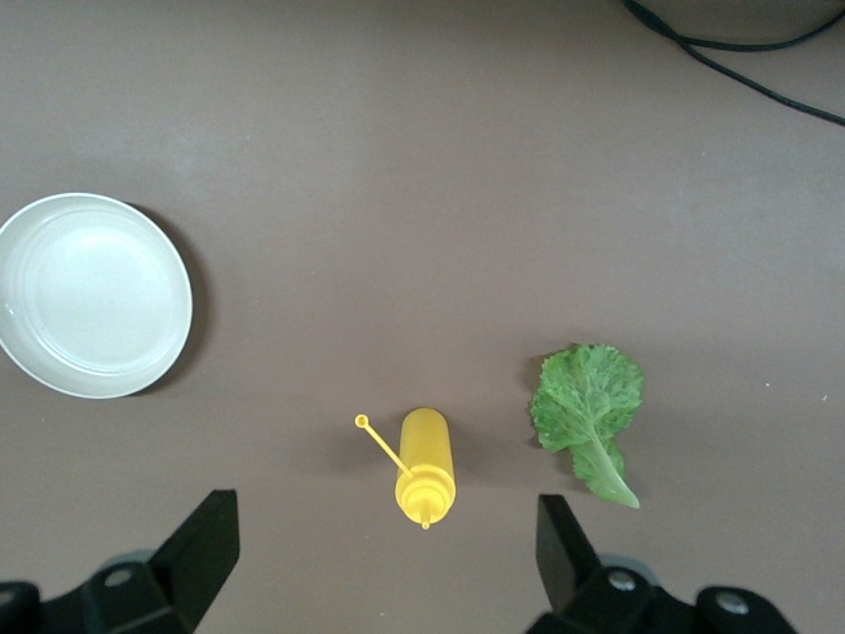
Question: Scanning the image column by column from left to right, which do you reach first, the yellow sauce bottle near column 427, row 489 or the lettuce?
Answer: The yellow sauce bottle.

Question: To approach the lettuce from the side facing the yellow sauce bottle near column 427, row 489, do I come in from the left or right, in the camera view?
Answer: Left.

